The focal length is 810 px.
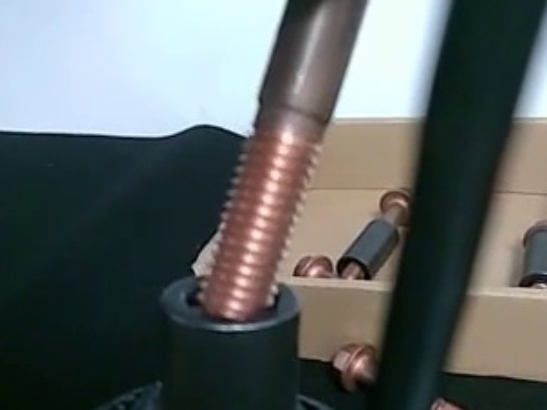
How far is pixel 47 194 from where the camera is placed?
0.497 metres

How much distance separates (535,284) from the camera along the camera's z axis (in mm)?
318

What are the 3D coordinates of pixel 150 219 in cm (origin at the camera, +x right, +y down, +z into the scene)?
(-6.7, 0.8, 44.8)

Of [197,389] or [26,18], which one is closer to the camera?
[197,389]

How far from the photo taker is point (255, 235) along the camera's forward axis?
0.106m

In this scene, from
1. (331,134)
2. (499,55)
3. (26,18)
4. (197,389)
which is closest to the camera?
(499,55)

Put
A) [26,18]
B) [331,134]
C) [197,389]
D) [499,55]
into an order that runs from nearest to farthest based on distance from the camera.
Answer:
1. [499,55]
2. [197,389]
3. [331,134]
4. [26,18]

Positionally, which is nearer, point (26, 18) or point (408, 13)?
point (408, 13)

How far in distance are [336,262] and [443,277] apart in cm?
30.6

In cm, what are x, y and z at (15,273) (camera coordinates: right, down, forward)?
(-13.3, 3.5, 41.9)

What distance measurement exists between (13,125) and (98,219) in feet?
0.553

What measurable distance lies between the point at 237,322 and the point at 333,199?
0.326 m

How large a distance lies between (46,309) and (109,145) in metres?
0.187

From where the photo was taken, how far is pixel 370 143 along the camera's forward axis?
0.420m

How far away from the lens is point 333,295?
0.299 meters

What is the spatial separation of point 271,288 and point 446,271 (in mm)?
44

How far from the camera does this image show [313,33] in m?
0.103

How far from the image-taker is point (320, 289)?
11.80 inches

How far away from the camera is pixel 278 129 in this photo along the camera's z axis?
4.14 inches

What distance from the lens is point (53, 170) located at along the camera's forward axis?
1.727 feet

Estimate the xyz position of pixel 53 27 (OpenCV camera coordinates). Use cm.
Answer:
(-14.0, -11.1, 53.3)

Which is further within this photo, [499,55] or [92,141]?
[92,141]

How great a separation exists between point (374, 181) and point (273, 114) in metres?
0.326
